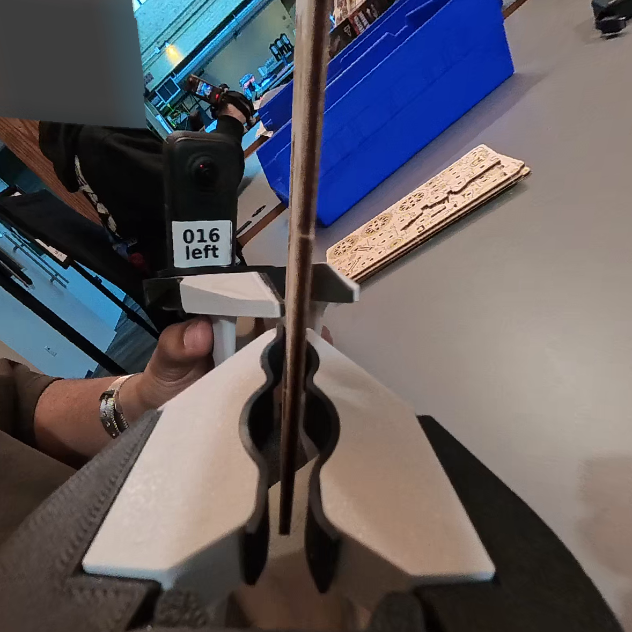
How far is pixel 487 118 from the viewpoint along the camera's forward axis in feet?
1.59

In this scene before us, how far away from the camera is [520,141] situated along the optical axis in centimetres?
39.9

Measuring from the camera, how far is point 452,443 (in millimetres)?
86

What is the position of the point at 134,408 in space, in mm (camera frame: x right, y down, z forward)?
(-131, 68, 295)

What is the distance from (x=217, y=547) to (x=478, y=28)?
1.887 ft

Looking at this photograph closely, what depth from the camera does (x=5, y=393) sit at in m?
0.34

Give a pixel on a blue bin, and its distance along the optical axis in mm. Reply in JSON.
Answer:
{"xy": [390, 87], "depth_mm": 500}

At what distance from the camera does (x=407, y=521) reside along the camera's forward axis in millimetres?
68

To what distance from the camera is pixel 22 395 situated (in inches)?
13.80

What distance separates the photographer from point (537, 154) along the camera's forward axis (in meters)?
0.36

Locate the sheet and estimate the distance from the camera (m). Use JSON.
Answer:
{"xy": [306, 132], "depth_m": 0.084}

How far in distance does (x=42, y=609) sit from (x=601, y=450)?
179 mm

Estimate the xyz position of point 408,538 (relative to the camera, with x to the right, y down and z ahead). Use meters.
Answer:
(0.014, 0.036, 0.065)

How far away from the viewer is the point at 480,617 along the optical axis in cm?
5.5
